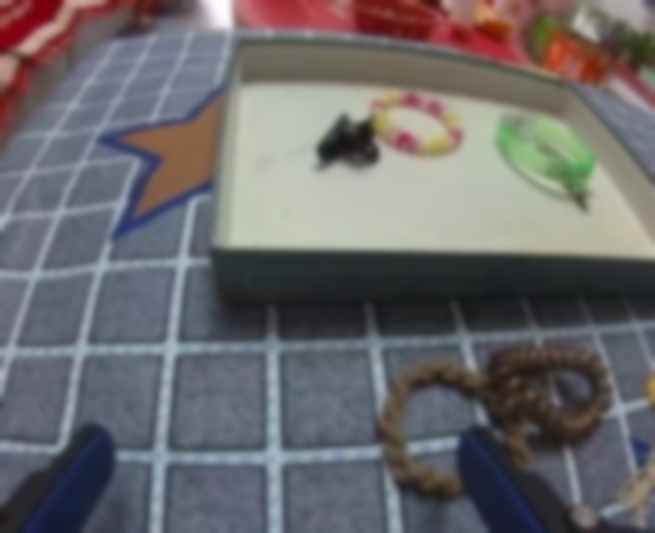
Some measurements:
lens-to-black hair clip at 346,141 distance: 8.6 inches
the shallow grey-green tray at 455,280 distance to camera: 6.3 inches
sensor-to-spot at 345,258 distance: 5.6 inches
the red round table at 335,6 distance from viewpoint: 33.9 inches
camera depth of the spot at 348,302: 6.6 inches
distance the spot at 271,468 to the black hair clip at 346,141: 6.6 inches
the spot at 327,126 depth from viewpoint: 9.8 inches
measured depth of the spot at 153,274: 6.6 inches
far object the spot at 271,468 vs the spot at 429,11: the spot at 429,11
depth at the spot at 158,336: 5.9 inches
